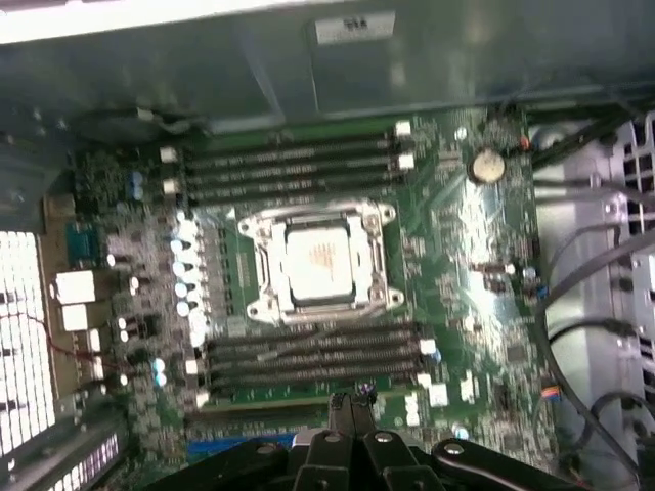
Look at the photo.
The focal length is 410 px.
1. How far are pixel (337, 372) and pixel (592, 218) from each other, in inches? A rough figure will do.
roughly 8 in
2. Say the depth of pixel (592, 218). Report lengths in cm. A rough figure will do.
About 28 cm.
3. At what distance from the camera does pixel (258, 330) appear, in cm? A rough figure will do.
About 27 cm from the camera.
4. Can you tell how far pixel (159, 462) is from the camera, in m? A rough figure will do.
0.27 m, roughly.
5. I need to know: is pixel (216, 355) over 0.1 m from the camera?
Yep.
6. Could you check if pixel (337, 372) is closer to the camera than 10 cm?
Nope.
